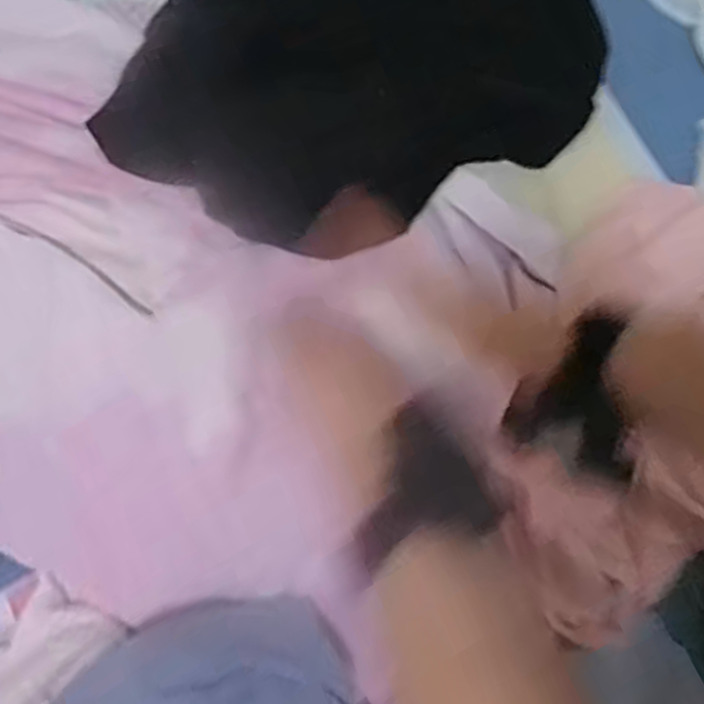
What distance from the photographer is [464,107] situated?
0.775m

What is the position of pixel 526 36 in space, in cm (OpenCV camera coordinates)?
(18.1, -33.1, 74.1)

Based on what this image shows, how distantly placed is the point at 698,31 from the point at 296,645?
67.2cm

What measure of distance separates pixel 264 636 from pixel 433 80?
20.42 inches

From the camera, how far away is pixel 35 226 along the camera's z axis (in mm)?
790

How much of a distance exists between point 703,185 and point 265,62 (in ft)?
1.485

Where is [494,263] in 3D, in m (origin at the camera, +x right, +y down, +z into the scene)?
(0.136, -0.087, 0.707)

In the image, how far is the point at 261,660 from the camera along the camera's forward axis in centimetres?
63.0

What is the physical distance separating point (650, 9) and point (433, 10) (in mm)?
243

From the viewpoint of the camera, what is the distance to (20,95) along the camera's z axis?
797 mm

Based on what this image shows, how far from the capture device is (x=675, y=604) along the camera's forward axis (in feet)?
2.351

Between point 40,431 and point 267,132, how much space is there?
1.080 feet

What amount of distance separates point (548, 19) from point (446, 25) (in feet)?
0.355

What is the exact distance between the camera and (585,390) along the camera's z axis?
15.79 inches

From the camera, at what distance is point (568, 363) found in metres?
0.401

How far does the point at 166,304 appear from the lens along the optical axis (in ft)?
2.385

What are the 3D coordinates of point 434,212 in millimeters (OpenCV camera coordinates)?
(81, -138, 723)

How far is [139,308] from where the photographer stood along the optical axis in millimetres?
732
